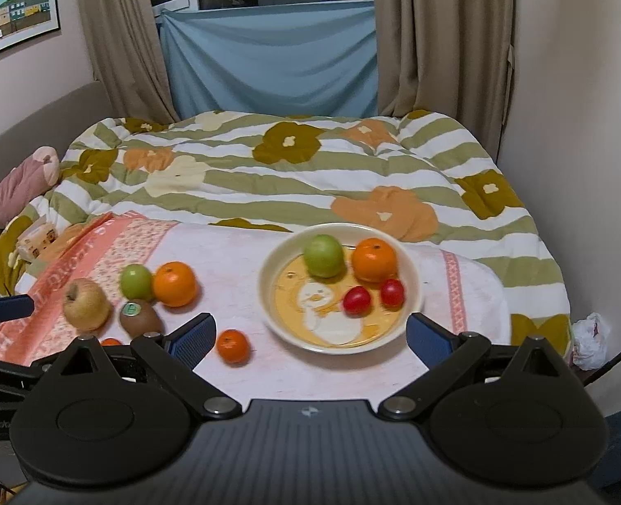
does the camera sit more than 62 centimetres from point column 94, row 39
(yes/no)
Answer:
Yes
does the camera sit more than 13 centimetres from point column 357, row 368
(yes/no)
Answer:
Yes
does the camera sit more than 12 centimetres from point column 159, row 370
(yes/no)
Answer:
No
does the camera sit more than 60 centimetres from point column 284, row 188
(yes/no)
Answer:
Yes
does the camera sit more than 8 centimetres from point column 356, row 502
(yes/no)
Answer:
No
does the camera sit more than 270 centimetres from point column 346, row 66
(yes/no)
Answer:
No
